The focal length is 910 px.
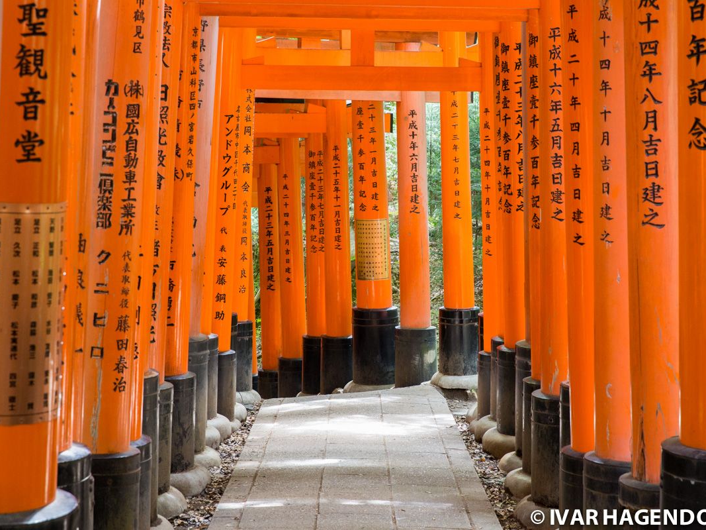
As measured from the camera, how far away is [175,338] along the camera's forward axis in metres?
6.00

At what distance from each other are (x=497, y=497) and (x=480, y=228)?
43.2 ft

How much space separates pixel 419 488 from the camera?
19.9ft

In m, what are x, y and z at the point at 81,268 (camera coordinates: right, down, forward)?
(-1.15, 0.02, 3.86)

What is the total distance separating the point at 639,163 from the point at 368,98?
606cm

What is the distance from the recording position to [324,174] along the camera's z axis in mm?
11857

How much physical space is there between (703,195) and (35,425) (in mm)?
2246

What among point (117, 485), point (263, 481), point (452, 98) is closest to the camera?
point (117, 485)

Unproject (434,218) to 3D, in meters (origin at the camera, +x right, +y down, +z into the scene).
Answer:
(1.68, -0.96, 18.75)

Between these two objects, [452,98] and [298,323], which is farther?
[298,323]

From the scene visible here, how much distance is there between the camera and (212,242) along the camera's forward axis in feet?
24.3

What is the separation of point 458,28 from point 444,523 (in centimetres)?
415

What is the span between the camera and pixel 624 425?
4.09m

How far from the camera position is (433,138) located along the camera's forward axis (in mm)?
19966

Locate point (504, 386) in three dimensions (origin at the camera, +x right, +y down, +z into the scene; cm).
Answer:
(120, 96, 719)

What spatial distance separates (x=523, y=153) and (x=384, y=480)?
8.51 ft

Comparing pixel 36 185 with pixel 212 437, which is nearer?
pixel 36 185

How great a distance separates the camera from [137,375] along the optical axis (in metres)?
4.30

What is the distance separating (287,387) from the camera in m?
13.5

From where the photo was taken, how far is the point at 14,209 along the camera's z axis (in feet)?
8.63

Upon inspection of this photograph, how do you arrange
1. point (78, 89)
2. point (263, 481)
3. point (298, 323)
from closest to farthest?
point (78, 89), point (263, 481), point (298, 323)

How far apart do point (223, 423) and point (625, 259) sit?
4.67 metres

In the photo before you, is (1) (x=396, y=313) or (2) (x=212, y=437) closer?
(2) (x=212, y=437)
